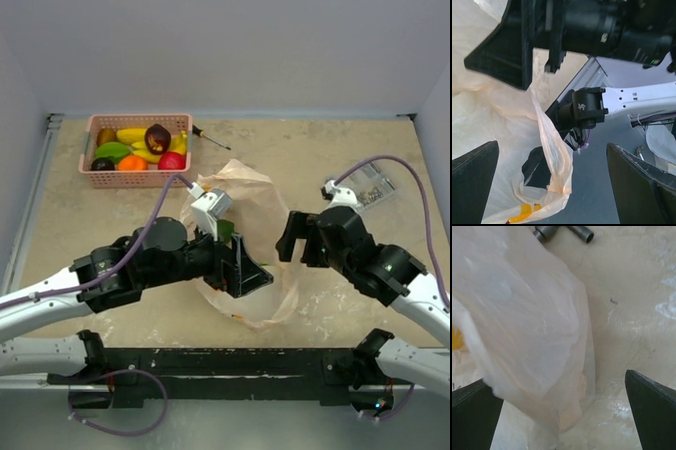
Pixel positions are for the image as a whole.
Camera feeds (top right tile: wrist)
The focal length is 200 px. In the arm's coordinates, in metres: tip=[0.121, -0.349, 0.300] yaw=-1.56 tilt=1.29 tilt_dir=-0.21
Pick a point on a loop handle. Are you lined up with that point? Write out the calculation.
Loop handle: pixel (555, 154)
Where the gripper would land if lowered straight down: (456, 172)
Offset right in the picture: about 0.062 m
Offset up in the picture: about 0.012 m
Picture right, in the arm's axes = (cos(yaw), sin(yaw)) = (cos(-1.56), sin(-1.56)) = (0.011, -1.000)
Picture up, in the arm's axes = (-sin(yaw), cos(yaw)) = (1.000, 0.011)
Move = offset right * picture right + offset up * picture up = 0.062 * (0.011, -1.000) + 0.012 * (1.000, 0.011) = (0.013, -0.062) m
Goal = tip + move = (0.121, -0.349) + (0.013, -0.062) = (0.134, -0.411) m
Distance to move = sqrt(0.013^2 + (-0.062)^2) = 0.063 m
Lined up (within 0.02 m)? 0.063 >= 0.02, so no
